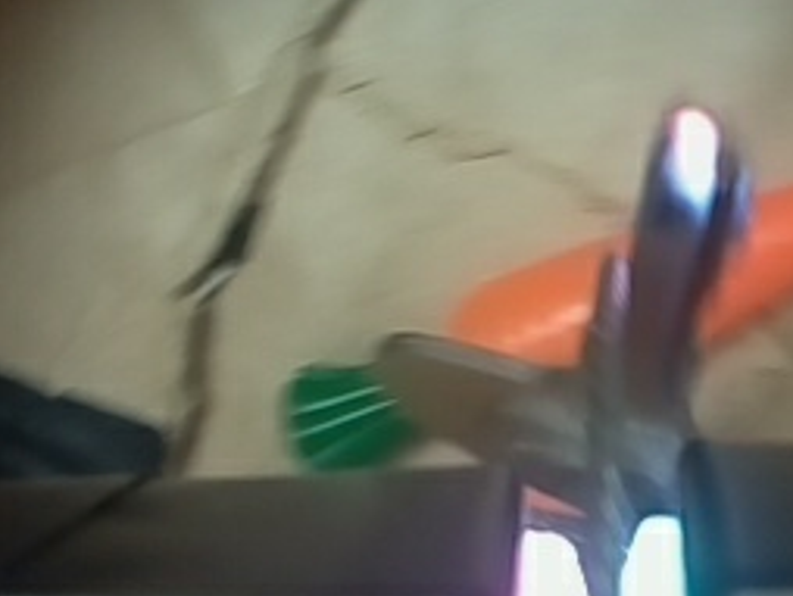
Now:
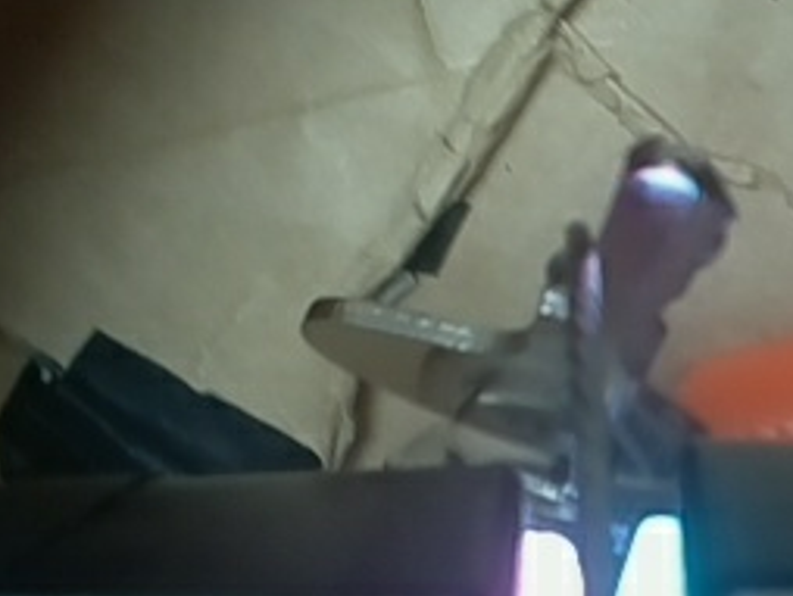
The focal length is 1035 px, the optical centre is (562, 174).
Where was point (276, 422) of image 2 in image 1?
[122, 411]
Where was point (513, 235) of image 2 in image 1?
[305, 223]
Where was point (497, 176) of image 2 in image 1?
[286, 176]
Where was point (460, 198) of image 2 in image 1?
[250, 198]
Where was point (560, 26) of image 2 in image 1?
[316, 50]
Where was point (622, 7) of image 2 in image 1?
[366, 28]
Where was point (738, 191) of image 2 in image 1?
[478, 159]
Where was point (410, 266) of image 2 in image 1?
[223, 260]
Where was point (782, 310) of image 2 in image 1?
[526, 248]
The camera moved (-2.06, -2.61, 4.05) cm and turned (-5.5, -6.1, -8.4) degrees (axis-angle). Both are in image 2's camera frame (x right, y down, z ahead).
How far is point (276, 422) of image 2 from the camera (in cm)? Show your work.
Match in image 1: (122, 411)
Lens distortion: small
Corrected for the turn = (122, 411) rotated by (5.5, 6.1, 8.4) degrees = (231, 246)
Disparity in y = 246 - 422 = -176 px
Pixels from centre = 246 - 174 = 72 px
Depth = (focal length * move down - pixels from centre * move ahead) / disparity = (1035 * (-2.61) - 72 * 4.05) / (-176) = (-2701.35 - 291.6) / (-176) = -2992.95 / (-176) = 17.0 cm
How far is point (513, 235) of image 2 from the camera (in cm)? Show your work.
Match in image 1: (305, 223)
Lens distortion: small
Corrected for the turn = (305, 223) rotated by (5.5, 6.1, 8.4) degrees = (422, 94)
Disparity in y = 94 - 235 = -141 px
Pixels from centre = 94 - 174 = -80 px
Depth = (focal length * move down - pixels from centre * move ahead) / disparity = (1035 * (-2.61) - (-80) * 4.05) / (-141) = (-2701.35 - (-324)) / (-141) = -2377.35 / (-141) = 16.9 cm
